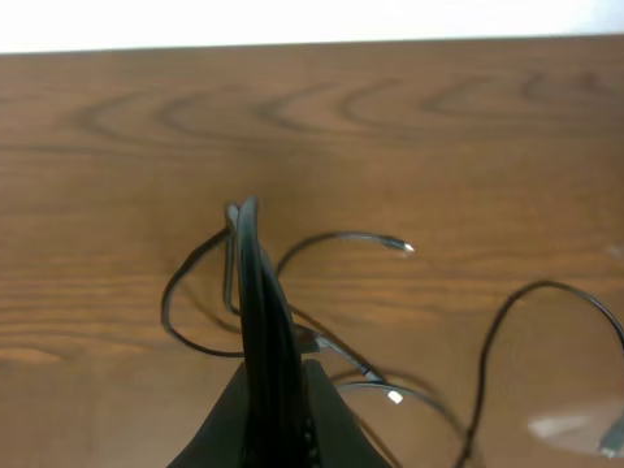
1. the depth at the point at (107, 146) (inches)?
16.9
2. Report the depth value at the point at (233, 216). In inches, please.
16.4
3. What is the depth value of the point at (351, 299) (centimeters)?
40.7
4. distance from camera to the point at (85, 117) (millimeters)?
438
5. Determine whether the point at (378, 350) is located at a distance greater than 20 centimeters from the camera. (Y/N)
Y.
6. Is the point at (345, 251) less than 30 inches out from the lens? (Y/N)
Y.
